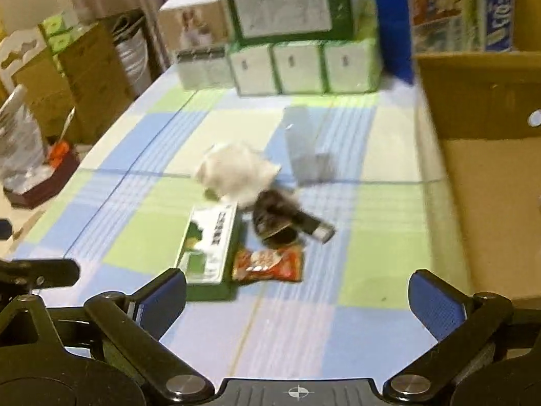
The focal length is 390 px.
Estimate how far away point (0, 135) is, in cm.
100.5
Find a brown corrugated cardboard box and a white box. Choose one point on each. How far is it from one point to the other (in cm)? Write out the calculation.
Brown corrugated cardboard box: pixel (95, 85), depth ~ 130.5 cm
White box: pixel (299, 64), depth ~ 62.5 cm
Offset across the image ~ 80.3 cm
Depth offset = 130.5 - 62.5 = 68.0 cm
Total distance = sqrt(offset across the image**2 + depth offset**2) = sqrt(80.3**2 + 68.0**2) = 105.2 cm
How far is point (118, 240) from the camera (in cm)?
46.4
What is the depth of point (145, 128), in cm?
67.9
